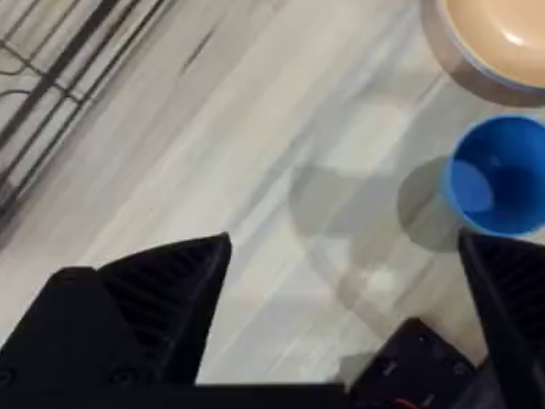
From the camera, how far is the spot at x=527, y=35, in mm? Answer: 369mm
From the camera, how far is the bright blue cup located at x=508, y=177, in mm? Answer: 366mm
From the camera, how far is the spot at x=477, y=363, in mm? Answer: 397mm
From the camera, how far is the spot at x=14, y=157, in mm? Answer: 458mm
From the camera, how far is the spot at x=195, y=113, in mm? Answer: 432mm
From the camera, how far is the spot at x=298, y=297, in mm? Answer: 419mm
